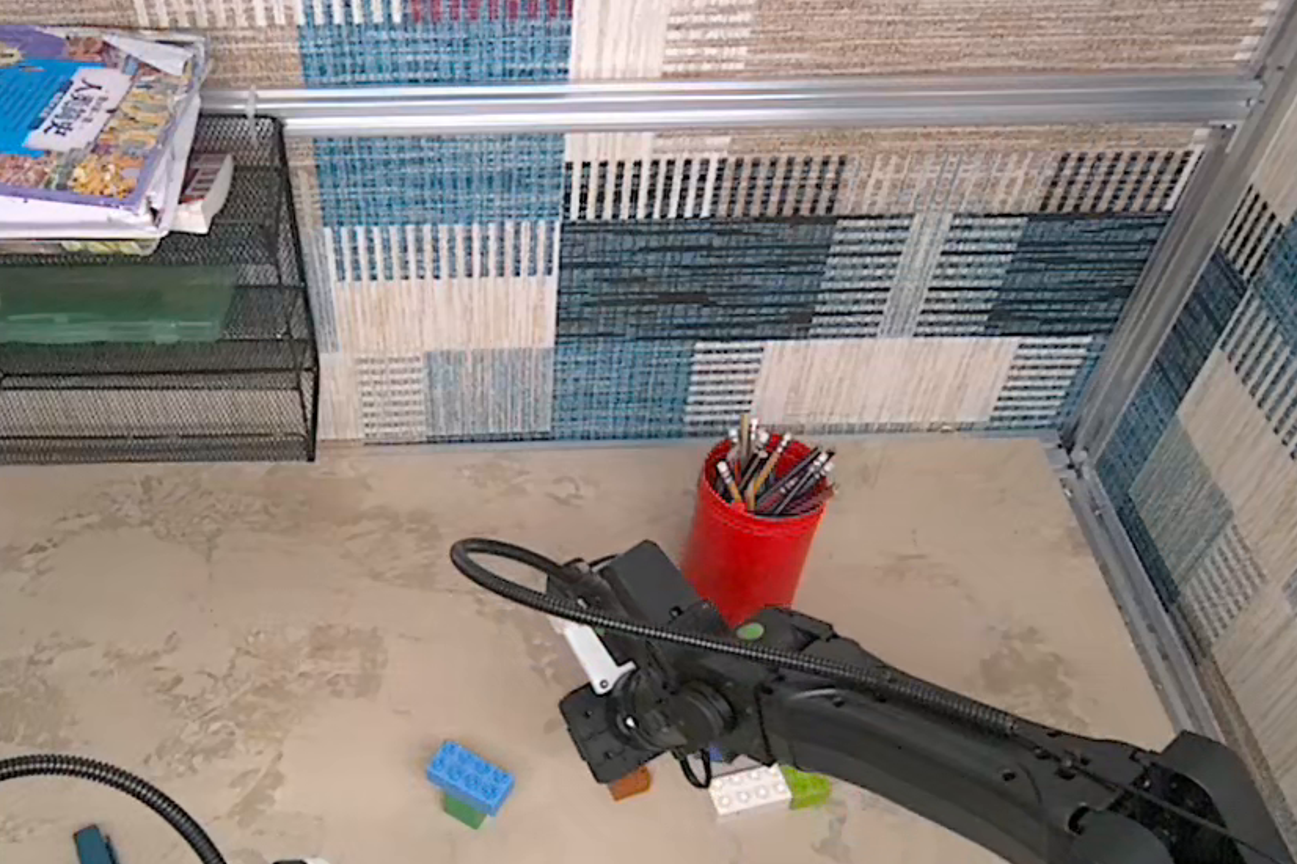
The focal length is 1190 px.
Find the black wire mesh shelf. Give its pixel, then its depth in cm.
(190, 341), 96.1 cm
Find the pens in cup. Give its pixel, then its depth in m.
(773, 473), 1.039 m
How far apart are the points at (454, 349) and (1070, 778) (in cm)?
78.8
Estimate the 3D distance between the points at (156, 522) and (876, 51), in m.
0.770
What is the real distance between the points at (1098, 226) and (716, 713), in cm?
73.2
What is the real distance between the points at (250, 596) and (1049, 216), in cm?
81.1
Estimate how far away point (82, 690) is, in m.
1.055
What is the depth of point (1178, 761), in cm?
50.7
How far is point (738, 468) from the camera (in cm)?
98.8
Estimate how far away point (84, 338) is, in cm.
95.9
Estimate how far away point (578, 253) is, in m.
1.098
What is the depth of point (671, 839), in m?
0.959
